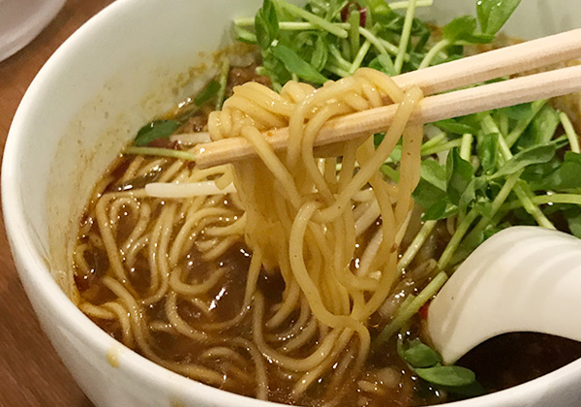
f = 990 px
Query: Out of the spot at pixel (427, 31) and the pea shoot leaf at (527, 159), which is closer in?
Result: The pea shoot leaf at (527, 159)
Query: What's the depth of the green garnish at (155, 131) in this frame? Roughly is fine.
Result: 0.38 meters
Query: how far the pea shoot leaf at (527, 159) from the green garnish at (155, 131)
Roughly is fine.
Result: 0.14 meters
